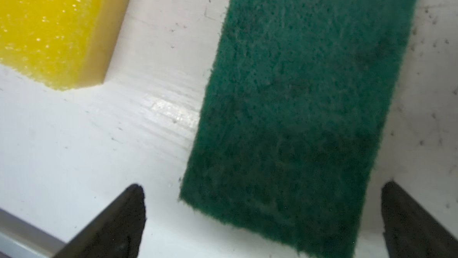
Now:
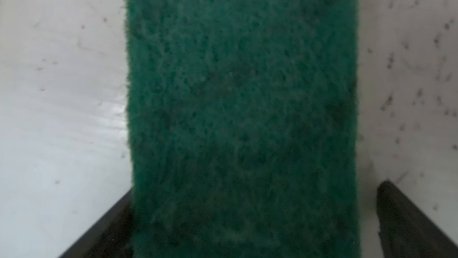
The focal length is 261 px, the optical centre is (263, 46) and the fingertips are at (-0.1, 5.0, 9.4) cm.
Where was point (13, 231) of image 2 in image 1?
[135, 157]
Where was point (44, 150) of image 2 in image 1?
[166, 95]
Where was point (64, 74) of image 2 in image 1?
[190, 36]
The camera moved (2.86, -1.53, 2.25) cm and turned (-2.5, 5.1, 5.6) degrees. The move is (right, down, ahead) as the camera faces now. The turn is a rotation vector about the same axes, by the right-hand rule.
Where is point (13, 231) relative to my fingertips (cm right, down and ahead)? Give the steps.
Match in image 1: (135, 157)
Lens distortion: small
Without the rotation = (135, 157) rotated by (2.5, -5.1, -5.6) degrees = (119, 162)
Disparity in x = 119 - 13 = 106 px
Pixels from centre = 119 - 263 = -144 px
Depth = (focal length * move right - pixels from centre * move ahead) / disparity = (261 * 2.86 - (-144) * 2.25) / 106 = (746.46 - (-324)) / 106 = 1070.46 / 106 = 10.1 cm
Right of the camera ≈ -9.7 cm
Down from the camera ≈ 6.7 cm
Offset = (right, down, depth) - fingertips = (-9.7, 6.7, 10.1) - (-0.1, 5.0, 9.4) = (-9.6, 1.7, 0.7) cm
Between the fingers? no
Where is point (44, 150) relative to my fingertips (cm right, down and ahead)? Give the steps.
Match in image 1: (166, 95)
Lens distortion: small
Without the rotation = (166, 95) rotated by (2.5, -5.1, -5.6) degrees = (144, 96)
Disparity in x = 144 - 44 = 100 px
Pixels from centre = 144 - 263 = -119 px
Depth = (focal length * move right - pixels from centre * move ahead) / disparity = (261 * 2.86 - (-119) * 2.25) / 100 = (746.46 - (-267.75)) / 100 = 1014.21 / 100 = 10.1 cm
Right of the camera ≈ -8.5 cm
Down from the camera ≈ 3.8 cm
Offset = (right, down, depth) - fingertips = (-8.5, 3.8, 10.1) - (-0.1, 5.0, 9.4) = (-8.4, -1.2, 0.7) cm
Between the fingers? no
